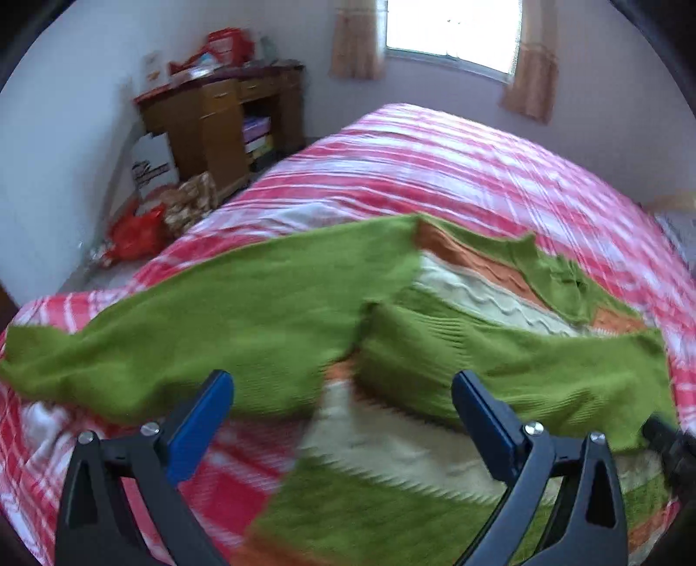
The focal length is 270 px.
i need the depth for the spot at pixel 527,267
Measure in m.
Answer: 0.220
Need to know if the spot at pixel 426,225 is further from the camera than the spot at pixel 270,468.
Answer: Yes
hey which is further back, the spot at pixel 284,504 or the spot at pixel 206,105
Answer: spot at pixel 206,105
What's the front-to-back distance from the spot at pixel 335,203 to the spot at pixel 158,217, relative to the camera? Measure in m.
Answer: 0.810
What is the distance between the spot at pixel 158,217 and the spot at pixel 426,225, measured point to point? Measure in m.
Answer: 1.338
